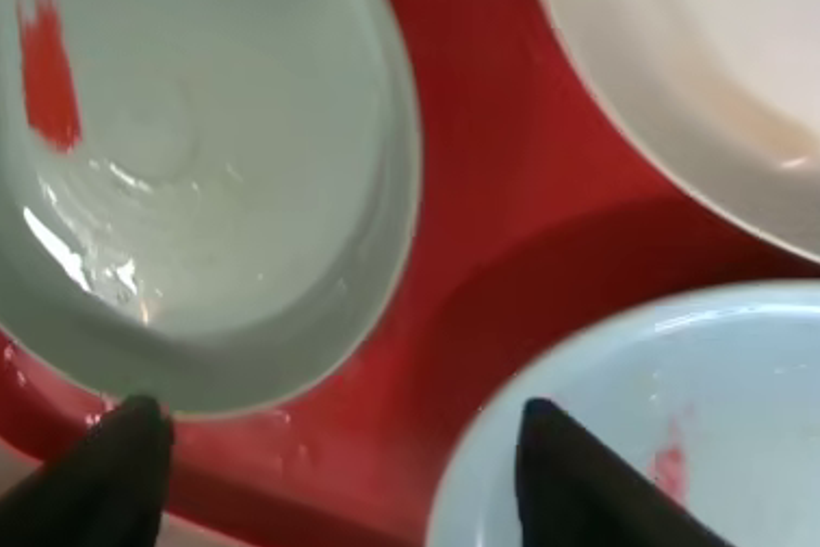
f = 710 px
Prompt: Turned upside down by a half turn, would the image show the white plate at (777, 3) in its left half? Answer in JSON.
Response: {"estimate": "yes"}

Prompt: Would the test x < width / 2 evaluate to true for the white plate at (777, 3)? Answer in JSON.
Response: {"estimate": "no"}

